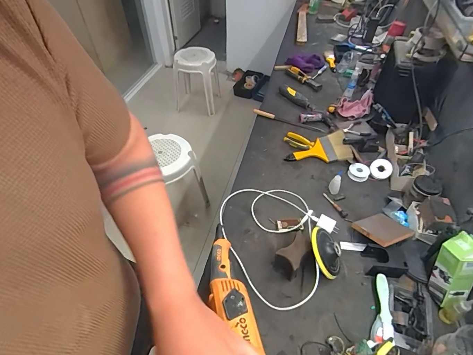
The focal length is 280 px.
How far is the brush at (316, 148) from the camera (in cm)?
94.2
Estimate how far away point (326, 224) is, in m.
0.73
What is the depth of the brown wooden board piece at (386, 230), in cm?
72.3
